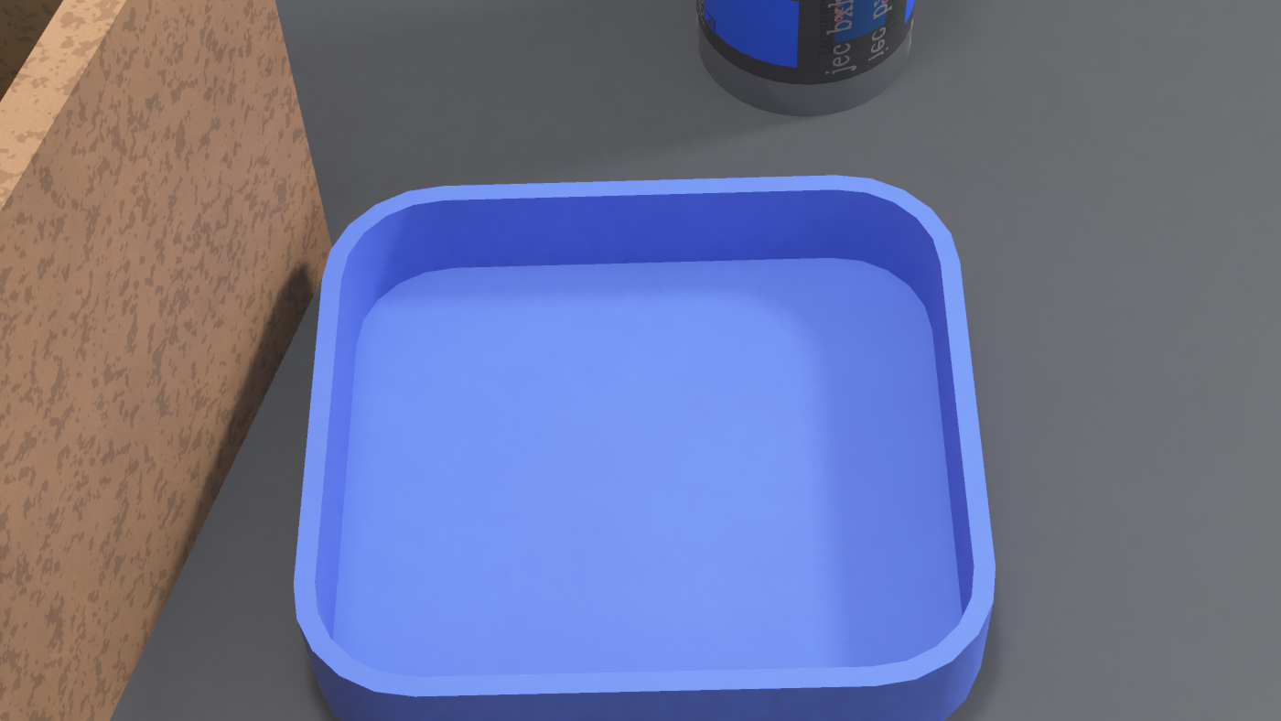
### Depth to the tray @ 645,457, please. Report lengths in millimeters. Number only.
632

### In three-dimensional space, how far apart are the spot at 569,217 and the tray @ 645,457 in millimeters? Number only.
76

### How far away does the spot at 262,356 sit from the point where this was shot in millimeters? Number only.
643

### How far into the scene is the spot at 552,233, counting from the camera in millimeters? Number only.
662

